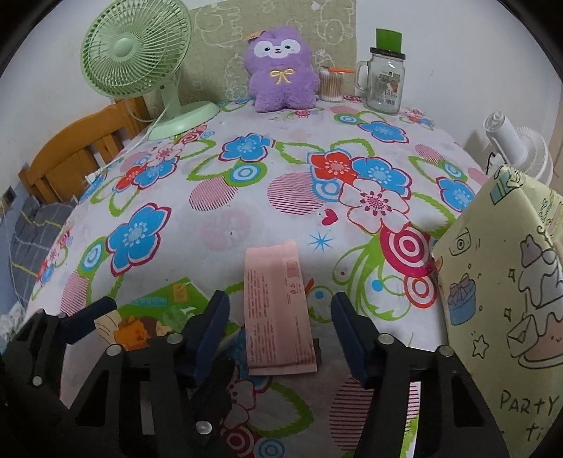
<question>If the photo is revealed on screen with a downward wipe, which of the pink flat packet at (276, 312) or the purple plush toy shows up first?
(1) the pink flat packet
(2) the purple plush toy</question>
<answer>(2) the purple plush toy</answer>
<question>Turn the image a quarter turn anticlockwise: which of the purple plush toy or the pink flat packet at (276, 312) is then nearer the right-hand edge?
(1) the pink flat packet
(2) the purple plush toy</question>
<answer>(1) the pink flat packet</answer>
